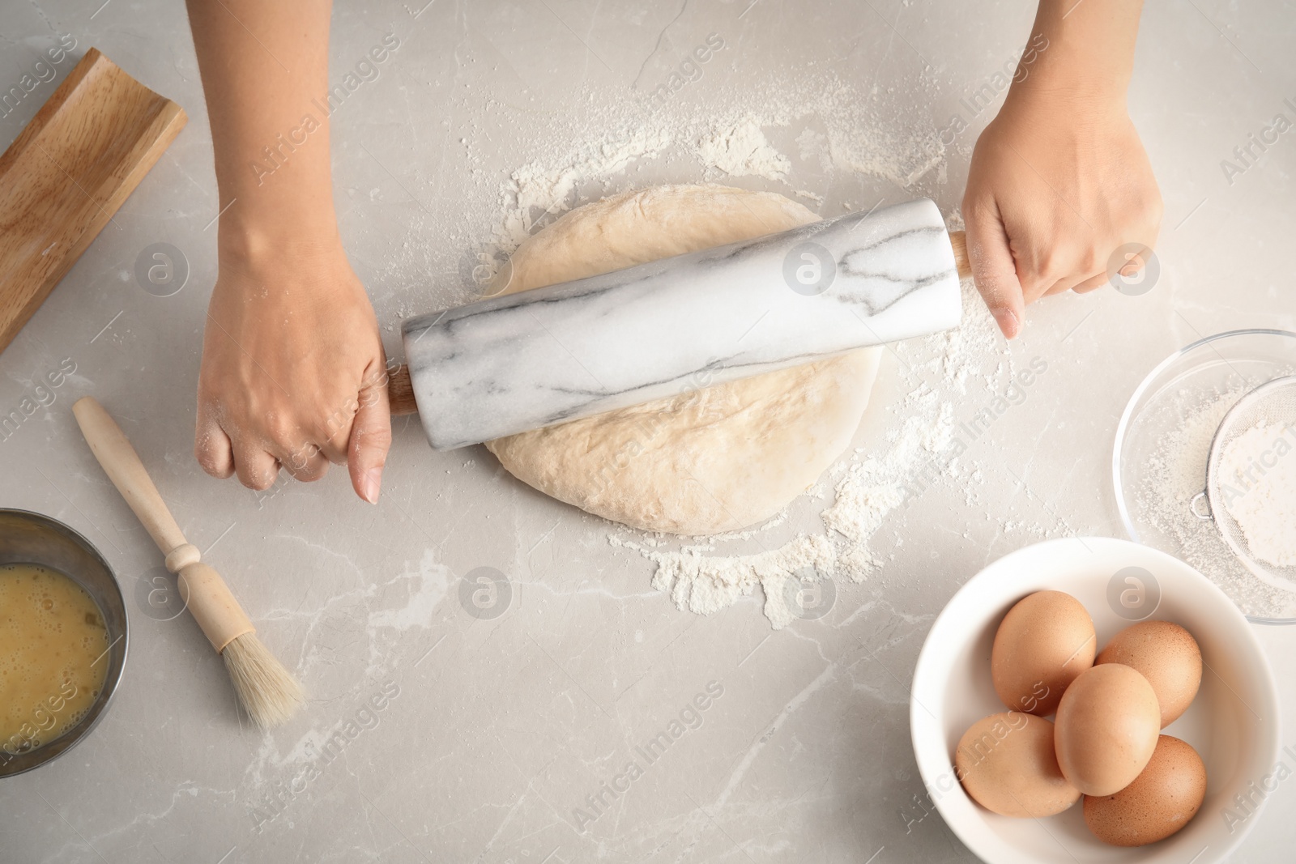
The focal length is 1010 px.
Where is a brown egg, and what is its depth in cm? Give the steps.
Location: (1106, 728)
Edge pixels: (1089, 794), (1121, 666)
Apparent size = √((1121 − 1089)² + (794 − 666)²) = 132 px
Actual size ≈ 5.4 cm
Depth = focal length × actual size ÷ apparent size = 1010 × 5.4 ÷ 132 = 41.3 cm
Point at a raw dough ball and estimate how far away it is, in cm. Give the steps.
Location: (708, 423)
Edge pixels: (622, 194), (735, 529)
Apparent size = √((735 − 622)² + (529 − 194)²) = 354 px
Actual size ≈ 17.7 cm
Depth = focal length × actual size ÷ apparent size = 1010 × 17.7 ÷ 354 = 50.5 cm
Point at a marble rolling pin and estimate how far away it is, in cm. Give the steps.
Location: (680, 323)
Edge pixels: (393, 393), (965, 257)
Apparent size = √((965 − 393)² + (393 − 257)²) = 588 px
Actual size ≈ 26.3 cm
Depth = focal length × actual size ÷ apparent size = 1010 × 26.3 ÷ 588 = 45.2 cm
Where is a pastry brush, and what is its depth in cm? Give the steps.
Location: (194, 578)
Edge pixels: (78, 399), (285, 721)
Apparent size = √((285 − 78)² + (721 − 399)²) = 383 px
Actual size ≈ 19.2 cm
Depth = focal length × actual size ÷ apparent size = 1010 × 19.2 ÷ 383 = 50.6 cm
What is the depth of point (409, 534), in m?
0.532
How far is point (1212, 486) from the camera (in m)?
0.519
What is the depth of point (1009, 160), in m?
0.484
